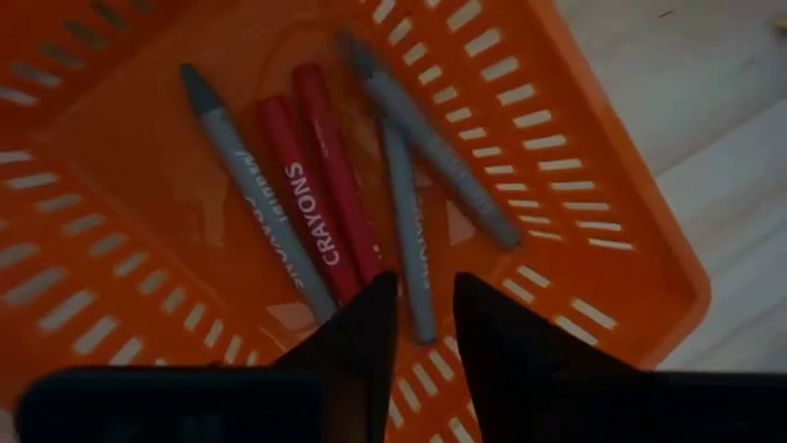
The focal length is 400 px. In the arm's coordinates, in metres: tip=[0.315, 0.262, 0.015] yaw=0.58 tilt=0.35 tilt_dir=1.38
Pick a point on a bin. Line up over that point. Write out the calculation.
Bin: pixel (578, 185)
Where the gripper would land: (414, 279)
Gap right in the picture ≈ 0.031 m
Gap up in the picture ≈ 0.030 m
Picture right, in the arm's axes = (cos(yaw), sin(yaw)) = (cos(0.58), sin(0.58)) = (0.836, 0.548)
Picture up, in the arm's axes = (-sin(yaw), cos(yaw)) = (-0.548, 0.836)
Move = gap right × picture right + gap up × picture up = 0.031 × (0.836, 0.548) + 0.030 × (-0.548, 0.836) = (0.009, 0.042) m
New position = tip + move = (0.315, 0.262) + (0.009, 0.042) = (0.324, 0.304) m
Distance to move = √(0.009² + 0.042²) = 0.043 m
Lined up already (within 0.02 m)? 0.043 ≥ 0.02, so no
